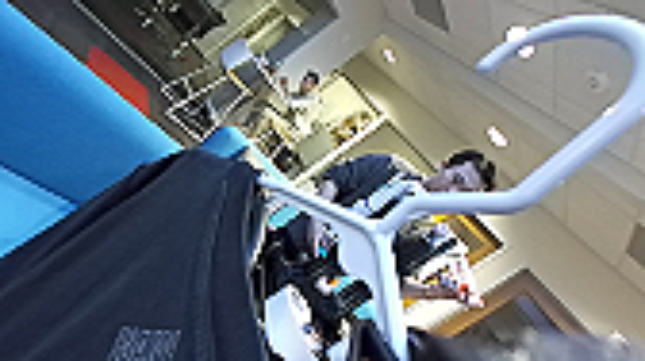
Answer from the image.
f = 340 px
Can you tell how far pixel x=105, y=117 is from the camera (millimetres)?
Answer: 876 millimetres
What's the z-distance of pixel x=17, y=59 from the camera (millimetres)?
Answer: 736 millimetres
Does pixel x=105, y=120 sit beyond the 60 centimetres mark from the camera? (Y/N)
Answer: Y
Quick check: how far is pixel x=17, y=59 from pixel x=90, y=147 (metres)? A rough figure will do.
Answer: 0.24 metres
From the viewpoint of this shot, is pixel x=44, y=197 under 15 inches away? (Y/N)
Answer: N
